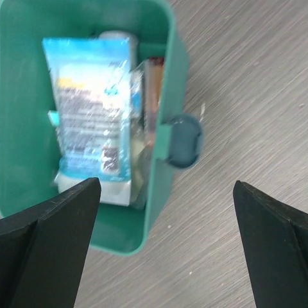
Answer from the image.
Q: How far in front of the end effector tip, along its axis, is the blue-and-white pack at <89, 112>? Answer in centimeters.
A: Roughly 12.1cm ahead of the tips.
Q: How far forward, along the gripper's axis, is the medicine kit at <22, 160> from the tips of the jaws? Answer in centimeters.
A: About 8.2cm along the axis.
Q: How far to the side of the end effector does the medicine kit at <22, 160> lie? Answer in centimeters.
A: My estimate is 15.5cm to the left.
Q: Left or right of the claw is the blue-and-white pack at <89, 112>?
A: It's left for the blue-and-white pack at <89, 112>.
